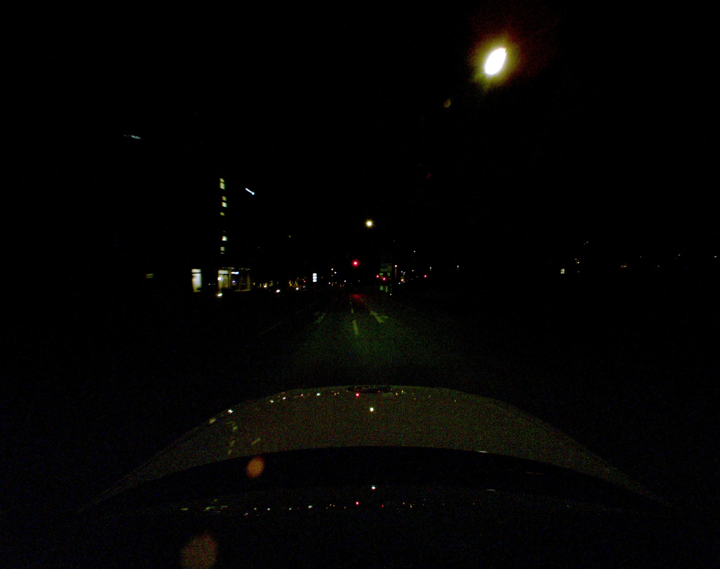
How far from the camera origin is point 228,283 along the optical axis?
152 ft

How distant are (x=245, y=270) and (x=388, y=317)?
1861 inches

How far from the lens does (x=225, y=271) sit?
4665 centimetres

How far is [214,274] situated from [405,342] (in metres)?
44.2

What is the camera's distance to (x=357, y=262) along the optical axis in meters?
58.0

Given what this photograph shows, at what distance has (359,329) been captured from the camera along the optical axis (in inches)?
349

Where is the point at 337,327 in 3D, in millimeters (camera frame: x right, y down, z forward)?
(-949, 1530, 9459)

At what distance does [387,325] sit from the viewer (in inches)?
378

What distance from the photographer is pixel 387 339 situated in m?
7.21

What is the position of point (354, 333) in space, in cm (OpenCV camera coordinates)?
(-31, 150, 805)

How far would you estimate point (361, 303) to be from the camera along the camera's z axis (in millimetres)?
20607

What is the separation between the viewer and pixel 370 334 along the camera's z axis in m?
8.04

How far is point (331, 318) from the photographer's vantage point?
11594 millimetres

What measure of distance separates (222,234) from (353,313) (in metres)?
10.2

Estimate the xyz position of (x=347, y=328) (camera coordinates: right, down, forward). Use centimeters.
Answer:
(-57, 152, 904)
